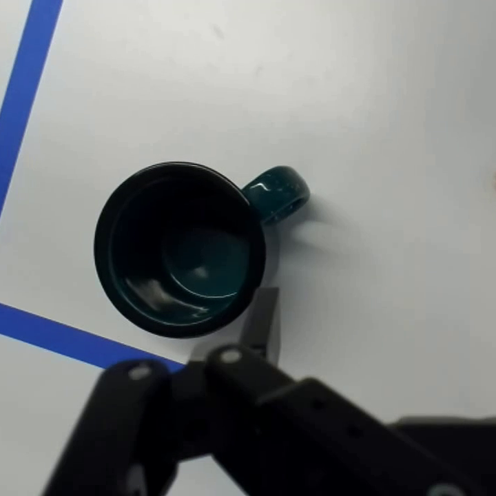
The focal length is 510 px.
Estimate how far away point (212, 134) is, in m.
0.39
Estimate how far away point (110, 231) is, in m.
0.30
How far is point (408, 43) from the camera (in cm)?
37.3
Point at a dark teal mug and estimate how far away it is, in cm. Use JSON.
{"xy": [179, 229], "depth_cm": 37.4}
